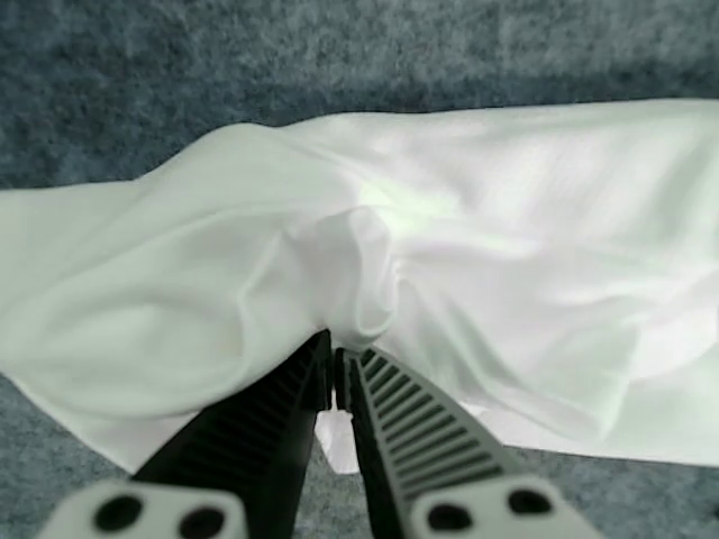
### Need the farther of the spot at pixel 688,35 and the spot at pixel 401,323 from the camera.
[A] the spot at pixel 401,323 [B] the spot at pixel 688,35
[A] the spot at pixel 401,323

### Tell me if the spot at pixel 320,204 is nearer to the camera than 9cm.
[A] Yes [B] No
[B] No

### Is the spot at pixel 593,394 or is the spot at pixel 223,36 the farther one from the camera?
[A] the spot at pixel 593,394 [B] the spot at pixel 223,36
[A] the spot at pixel 593,394

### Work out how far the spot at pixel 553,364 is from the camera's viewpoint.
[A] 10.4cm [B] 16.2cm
[B] 16.2cm

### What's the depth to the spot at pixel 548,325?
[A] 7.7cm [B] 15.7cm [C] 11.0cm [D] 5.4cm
[B] 15.7cm

